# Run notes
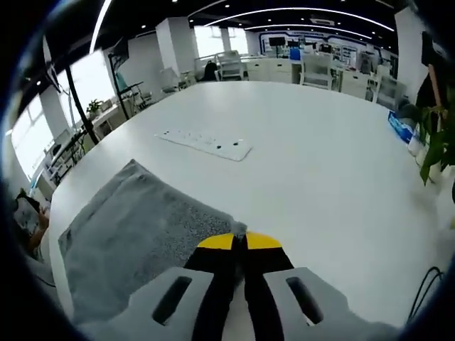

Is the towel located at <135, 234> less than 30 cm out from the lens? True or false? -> True
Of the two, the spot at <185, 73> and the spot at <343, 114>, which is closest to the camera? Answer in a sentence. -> The closer one is the spot at <343, 114>.
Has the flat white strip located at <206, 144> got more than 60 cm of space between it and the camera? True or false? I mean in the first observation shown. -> False
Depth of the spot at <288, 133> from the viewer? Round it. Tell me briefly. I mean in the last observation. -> Looks like 30 cm.
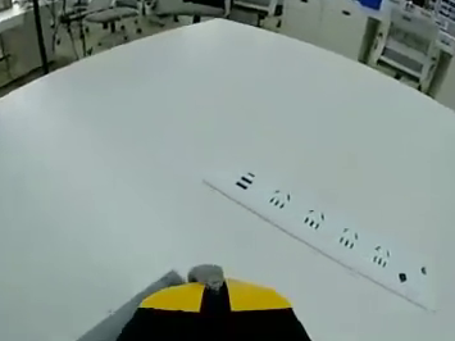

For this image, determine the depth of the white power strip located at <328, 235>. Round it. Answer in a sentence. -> It's roughly 25 cm from the lens.
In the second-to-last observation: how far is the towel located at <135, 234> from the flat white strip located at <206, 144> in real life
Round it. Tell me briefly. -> Close to 23 cm.
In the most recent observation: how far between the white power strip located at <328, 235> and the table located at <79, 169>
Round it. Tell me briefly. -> 28 cm
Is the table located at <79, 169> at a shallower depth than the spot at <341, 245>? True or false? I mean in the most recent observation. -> False
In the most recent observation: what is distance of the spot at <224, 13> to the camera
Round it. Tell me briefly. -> Roughly 205 cm from the viewpoint.
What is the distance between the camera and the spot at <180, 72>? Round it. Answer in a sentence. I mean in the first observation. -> The depth is 345 cm.
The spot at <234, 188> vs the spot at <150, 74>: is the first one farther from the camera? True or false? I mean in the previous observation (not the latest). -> False
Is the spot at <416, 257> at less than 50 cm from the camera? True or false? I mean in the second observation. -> True
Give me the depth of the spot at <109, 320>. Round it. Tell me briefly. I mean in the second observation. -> 17 cm, roughly.
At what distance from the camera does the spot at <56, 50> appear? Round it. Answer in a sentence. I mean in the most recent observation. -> I'd say 247 cm.
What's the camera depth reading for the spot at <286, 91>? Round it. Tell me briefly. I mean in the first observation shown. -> Approximately 53 cm.
